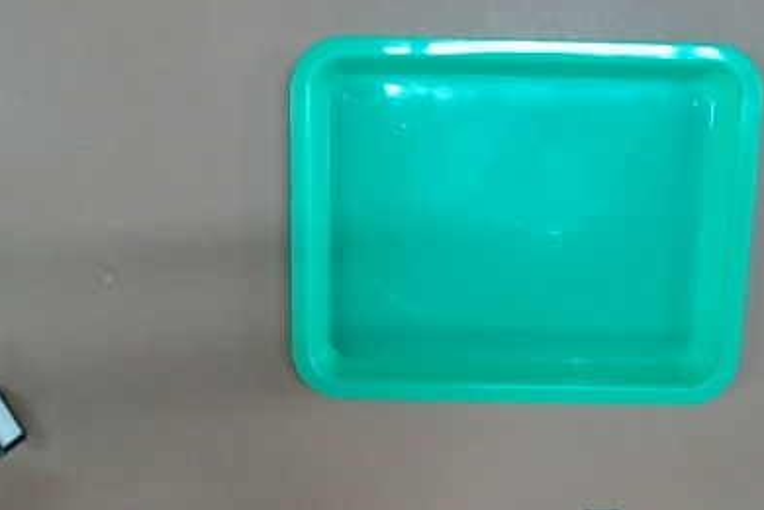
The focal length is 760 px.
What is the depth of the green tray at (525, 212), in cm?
55.4
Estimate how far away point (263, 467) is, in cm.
61.2
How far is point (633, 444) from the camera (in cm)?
60.3
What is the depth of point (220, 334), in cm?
59.3
